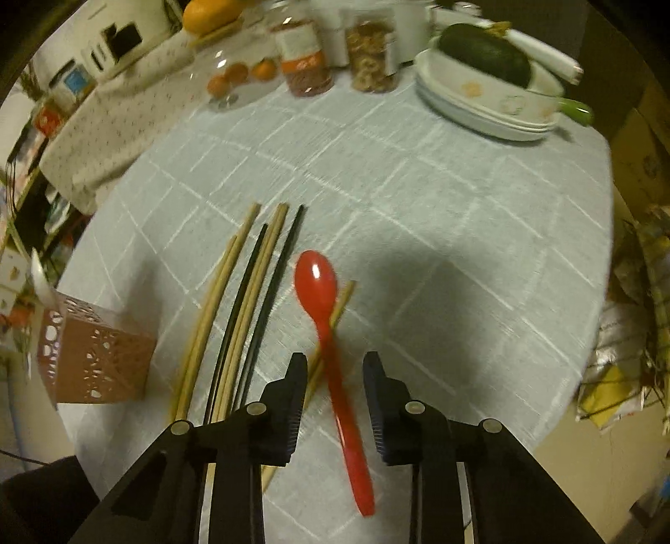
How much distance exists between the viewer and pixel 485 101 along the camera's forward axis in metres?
0.152

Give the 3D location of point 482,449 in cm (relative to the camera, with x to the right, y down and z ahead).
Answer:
(4.4, 4.7, 5.9)

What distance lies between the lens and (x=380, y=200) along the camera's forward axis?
0.192 meters

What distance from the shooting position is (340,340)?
16.8cm

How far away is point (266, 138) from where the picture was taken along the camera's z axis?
0.236 metres

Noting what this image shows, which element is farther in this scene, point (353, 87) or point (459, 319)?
point (353, 87)

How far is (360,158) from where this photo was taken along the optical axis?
20.7cm

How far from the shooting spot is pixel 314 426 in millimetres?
154

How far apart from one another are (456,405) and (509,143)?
0.258 meters

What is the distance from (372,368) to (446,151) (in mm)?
207

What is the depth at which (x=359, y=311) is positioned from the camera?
171mm

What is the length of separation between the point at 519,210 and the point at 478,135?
3.80 inches

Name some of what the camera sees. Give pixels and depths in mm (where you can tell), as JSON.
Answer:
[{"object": "pink perforated utensil holder", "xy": [96, 356]}, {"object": "red spoon", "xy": [330, 356], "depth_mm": 163}]

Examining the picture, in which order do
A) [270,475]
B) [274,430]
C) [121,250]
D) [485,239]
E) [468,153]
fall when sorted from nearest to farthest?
[274,430], [270,475], [485,239], [468,153], [121,250]

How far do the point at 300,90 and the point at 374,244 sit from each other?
235mm

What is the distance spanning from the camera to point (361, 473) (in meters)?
0.137

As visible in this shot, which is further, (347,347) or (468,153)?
(468,153)

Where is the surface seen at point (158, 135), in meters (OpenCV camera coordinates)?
(-0.432, -0.384, 0.422)
